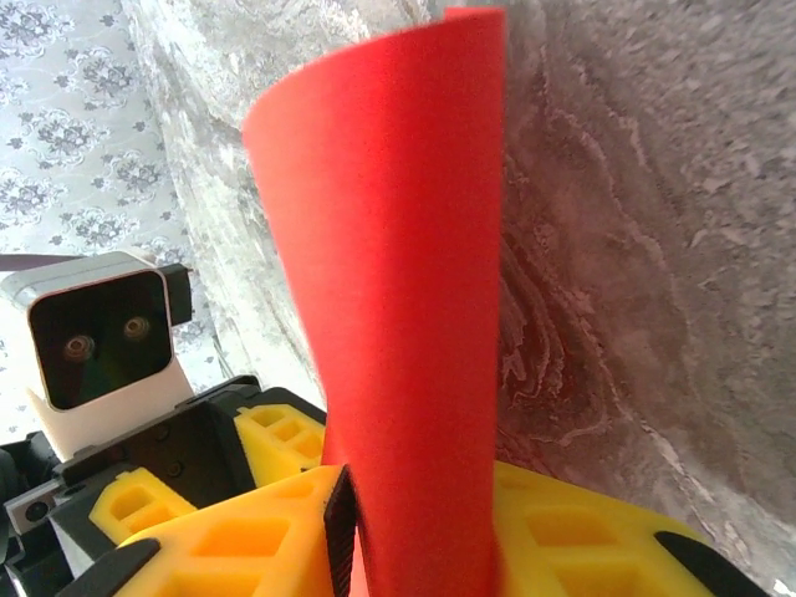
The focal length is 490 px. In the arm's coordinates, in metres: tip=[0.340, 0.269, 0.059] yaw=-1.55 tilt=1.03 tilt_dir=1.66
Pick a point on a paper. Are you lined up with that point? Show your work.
Paper: pixel (398, 249)
Going straight down, the gripper lands at: (568, 398)
Offset right in the picture ≈ 0.014 m (measured in the arm's xy plane; from this camera angle, the point appears left of the landing spot)
Offset up in the picture ≈ 0.056 m
Picture right, in the arm's axes = (cos(yaw), sin(yaw)) = (cos(-1.55), sin(-1.55)) = (0.021, -1.000)
Picture up, in the arm's axes = (-sin(yaw), cos(yaw)) = (1.000, 0.021)
Move = offset right × picture right + offset up × picture up = 0.014 × (0.021, -1.000) + 0.056 × (1.000, 0.021) = (0.056, -0.013) m
New position = tip + move = (0.340, 0.269) + (0.056, -0.013) = (0.396, 0.256) m
Length of the move = √(0.056² + (-0.013)²) = 0.057 m
Lined up (within 0.02 m)? 0.057 ≥ 0.02, so no
